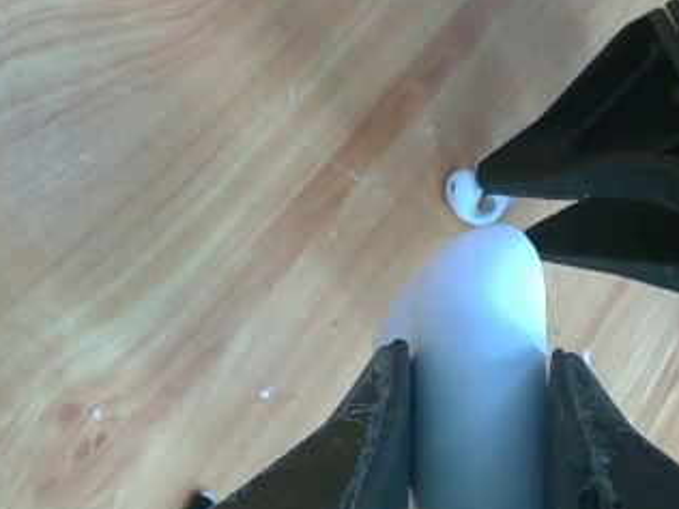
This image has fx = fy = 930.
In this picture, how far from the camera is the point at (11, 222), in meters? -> 0.237 m
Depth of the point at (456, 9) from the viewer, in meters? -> 0.321 m
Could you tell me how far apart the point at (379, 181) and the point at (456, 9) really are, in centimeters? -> 6.9 cm
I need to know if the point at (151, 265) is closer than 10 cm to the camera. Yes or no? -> no
